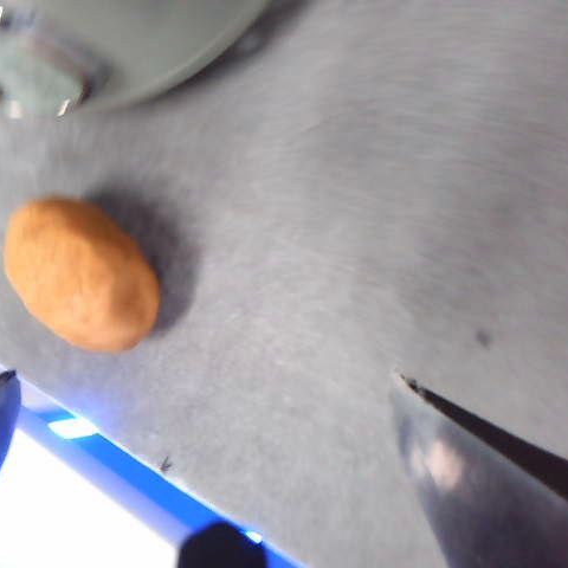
The orange-brown oval potato — how long is it?
(A) 4.9 cm (B) 9.0 cm
-> B
Does the orange-brown oval potato measure wider than 10 cm across?
(A) No (B) Yes
-> A
Along the viewing direction, how far away is the orange-brown oval potato?
(A) 11.3 cm (B) 24.7 cm
-> B
